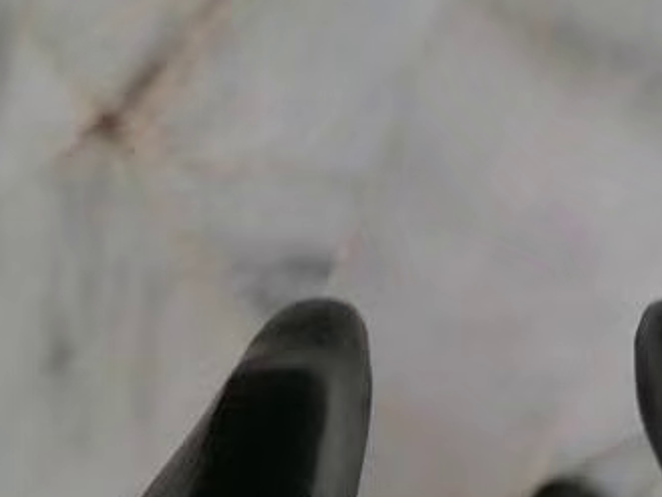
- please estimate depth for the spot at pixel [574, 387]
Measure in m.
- roughly 0.604 m
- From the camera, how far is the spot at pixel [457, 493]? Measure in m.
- roughly 0.618 m
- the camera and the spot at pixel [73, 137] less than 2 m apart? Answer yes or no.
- yes
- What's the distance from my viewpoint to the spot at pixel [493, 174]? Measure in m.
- roughly 0.655 m
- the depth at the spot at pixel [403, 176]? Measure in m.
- roughly 0.682 m
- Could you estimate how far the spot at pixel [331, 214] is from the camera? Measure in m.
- roughly 0.698 m
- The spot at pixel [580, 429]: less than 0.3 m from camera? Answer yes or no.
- no
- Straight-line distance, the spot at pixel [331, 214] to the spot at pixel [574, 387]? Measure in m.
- roughly 0.248 m
